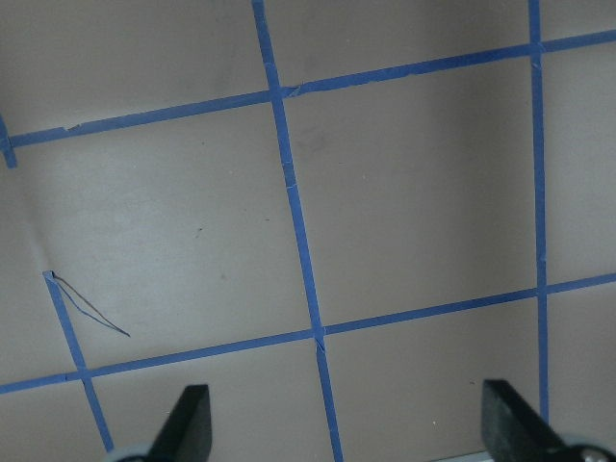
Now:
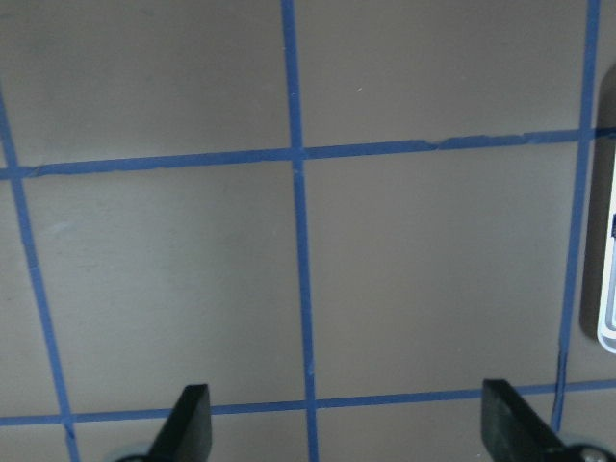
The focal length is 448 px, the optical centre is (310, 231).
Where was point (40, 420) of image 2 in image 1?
[291, 337]
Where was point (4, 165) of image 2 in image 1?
[267, 87]
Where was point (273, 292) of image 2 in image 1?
[510, 184]
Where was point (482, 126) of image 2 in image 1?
out of view
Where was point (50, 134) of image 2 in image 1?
[311, 53]
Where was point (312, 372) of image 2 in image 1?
[543, 260]
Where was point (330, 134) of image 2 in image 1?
[564, 26]
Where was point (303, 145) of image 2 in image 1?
[542, 39]
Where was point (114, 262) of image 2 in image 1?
[365, 172]
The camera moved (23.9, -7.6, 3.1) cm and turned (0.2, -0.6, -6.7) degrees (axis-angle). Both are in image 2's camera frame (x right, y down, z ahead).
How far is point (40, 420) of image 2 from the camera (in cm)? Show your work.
Match in image 1: (291, 337)
Lens distortion: small
Corrected for the turn = (291, 337) rotated by (-0.2, 0.6, 6.7) degrees = (283, 336)
Parallax in x = 283 - 40 = 243 px
Pixels from centre = 283 - 310 = -27 px
Depth = (focal length * move right - pixels from centre * move ahead) / parallax = (448 * 23.9 - (-27) * 3.1) / 243 = (10707.2 - (-83.7)) / 243 = 10790.9 / 243 = 44.4 cm
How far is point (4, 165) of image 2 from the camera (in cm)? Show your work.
Match in image 1: (267, 87)
Lens distortion: small
Corrected for the turn = (267, 87) rotated by (-0.2, 0.6, 6.7) degrees = (289, 85)
Parallax in x = 289 - 4 = 285 px
Pixels from centre = 289 - 310 = -21 px
Depth = (focal length * move right - pixels from centre * move ahead) / parallax = (448 * 23.9 - (-21) * 3.1) / 285 = (10707.2 - (-65.1)) / 285 = 10772.3 / 285 = 37.8 cm
